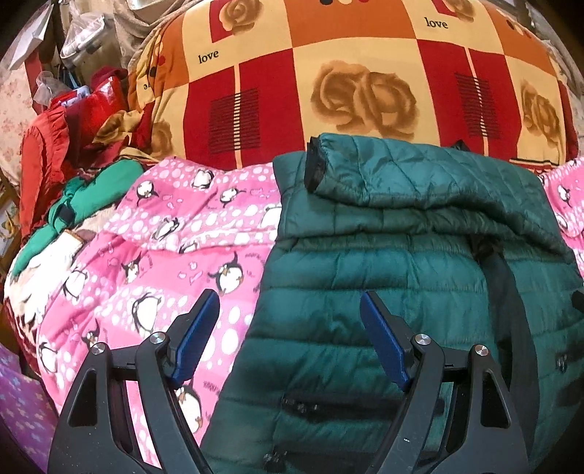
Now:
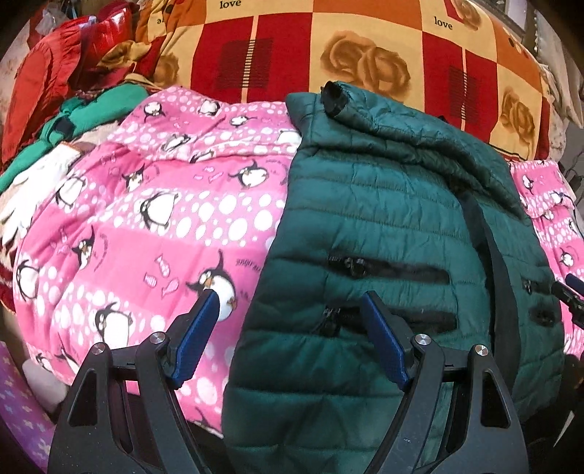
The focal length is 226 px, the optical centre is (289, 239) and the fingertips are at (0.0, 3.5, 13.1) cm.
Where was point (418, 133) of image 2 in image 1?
[425, 192]
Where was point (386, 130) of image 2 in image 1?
[380, 199]
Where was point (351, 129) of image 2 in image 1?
[337, 204]
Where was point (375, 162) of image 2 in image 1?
[370, 244]
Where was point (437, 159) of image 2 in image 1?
[454, 219]
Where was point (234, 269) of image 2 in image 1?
[202, 390]
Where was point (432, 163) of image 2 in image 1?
[448, 226]
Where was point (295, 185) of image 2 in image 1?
[262, 301]
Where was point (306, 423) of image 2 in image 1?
out of view
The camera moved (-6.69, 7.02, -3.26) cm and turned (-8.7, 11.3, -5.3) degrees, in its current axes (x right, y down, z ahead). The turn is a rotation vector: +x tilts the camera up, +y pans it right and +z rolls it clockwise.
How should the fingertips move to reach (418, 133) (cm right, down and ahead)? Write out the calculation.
In image 1: (425, 192)
Lens distortion: too large to triangulate
Depth by eye ~ 22.5 cm
Right of the camera ~ 16.2 cm
Down from the camera ~ -13.2 cm
From the fingertips = (right, down, depth) - fingertips = (16.2, -13.2, 22.5) - (0.0, 3.5, 13.1) = (16.2, -16.7, 9.4) cm
Between the fingers? no
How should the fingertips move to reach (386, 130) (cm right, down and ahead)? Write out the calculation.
In image 1: (380, 199)
Lens distortion: too large to triangulate
Depth by eye ~ 23.0 cm
Right of the camera ~ 11.6 cm
Down from the camera ~ -13.1 cm
From the fingertips = (right, down, depth) - fingertips = (11.6, -13.1, 23.0) - (0.0, 3.5, 13.1) = (11.6, -16.6, 9.9) cm
Between the fingers? no
